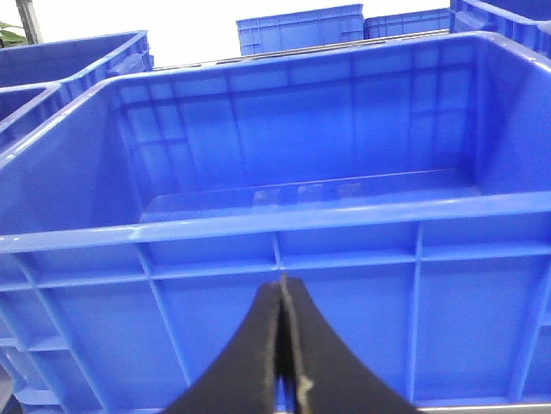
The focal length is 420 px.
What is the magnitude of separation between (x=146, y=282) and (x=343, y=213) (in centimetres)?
10.8

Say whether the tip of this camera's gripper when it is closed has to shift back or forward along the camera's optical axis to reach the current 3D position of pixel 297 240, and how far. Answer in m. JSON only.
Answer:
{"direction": "forward", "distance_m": 0.084}

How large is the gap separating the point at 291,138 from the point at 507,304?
12.62 inches

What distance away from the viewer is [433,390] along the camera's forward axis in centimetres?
25.7

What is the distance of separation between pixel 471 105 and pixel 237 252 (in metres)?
0.36

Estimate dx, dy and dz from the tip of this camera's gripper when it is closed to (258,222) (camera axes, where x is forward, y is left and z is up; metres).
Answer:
(0.076, 0.010, 0.020)

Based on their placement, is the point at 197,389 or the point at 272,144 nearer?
the point at 197,389

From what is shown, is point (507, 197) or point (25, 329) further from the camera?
point (25, 329)

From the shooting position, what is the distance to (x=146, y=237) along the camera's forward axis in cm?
20.0

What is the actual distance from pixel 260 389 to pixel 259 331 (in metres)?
0.02

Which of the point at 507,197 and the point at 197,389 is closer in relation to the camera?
the point at 197,389

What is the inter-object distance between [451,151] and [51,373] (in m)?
0.45

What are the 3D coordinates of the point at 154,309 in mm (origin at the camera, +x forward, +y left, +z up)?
(230, 67, -60)

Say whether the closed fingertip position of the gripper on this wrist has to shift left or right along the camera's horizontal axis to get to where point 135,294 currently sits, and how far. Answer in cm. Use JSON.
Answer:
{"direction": "left", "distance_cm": 7.7}

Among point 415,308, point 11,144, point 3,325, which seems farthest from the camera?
point 11,144

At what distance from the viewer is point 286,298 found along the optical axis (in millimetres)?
101

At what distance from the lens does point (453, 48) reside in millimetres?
440

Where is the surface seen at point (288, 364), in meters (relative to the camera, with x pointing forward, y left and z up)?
(0.092, -0.002, -0.036)

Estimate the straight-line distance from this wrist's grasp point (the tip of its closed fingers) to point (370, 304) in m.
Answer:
0.12

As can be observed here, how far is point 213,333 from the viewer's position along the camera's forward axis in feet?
0.78

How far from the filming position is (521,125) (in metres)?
0.36

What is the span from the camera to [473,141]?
0.47m

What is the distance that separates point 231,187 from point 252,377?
468 millimetres

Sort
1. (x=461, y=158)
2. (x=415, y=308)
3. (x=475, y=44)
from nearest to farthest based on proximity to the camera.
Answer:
(x=415, y=308), (x=475, y=44), (x=461, y=158)

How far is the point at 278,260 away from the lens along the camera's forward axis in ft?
0.67

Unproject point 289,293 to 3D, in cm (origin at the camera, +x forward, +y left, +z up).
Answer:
(10.4, -0.3, -2.3)

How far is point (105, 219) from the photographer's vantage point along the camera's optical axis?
432 millimetres
